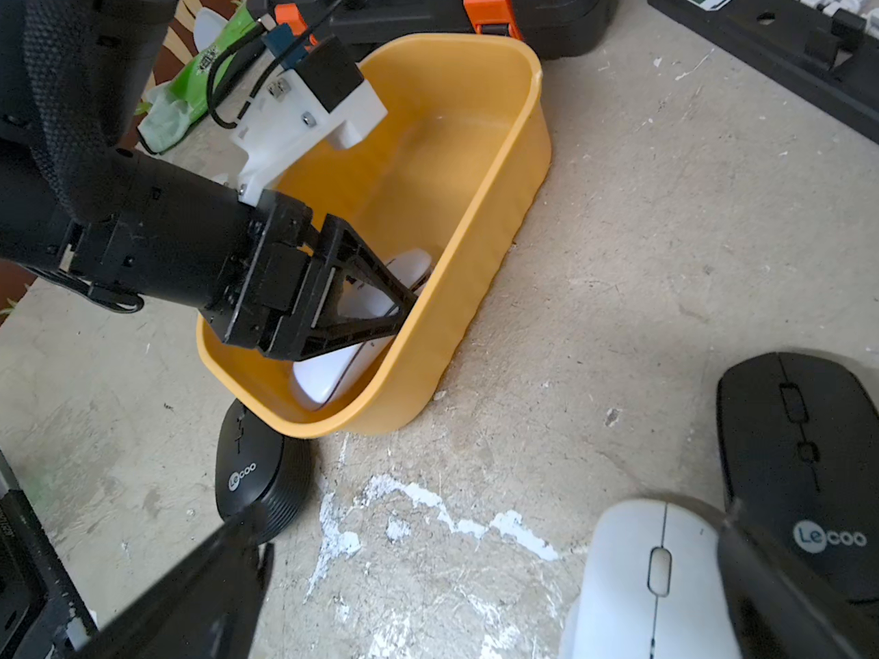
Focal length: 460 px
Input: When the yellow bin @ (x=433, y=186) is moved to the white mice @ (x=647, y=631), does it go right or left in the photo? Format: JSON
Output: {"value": "right"}
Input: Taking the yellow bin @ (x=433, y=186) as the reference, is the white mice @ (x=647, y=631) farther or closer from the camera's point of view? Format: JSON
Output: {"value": "closer"}
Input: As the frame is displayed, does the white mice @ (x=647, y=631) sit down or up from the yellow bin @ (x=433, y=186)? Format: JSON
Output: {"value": "down"}
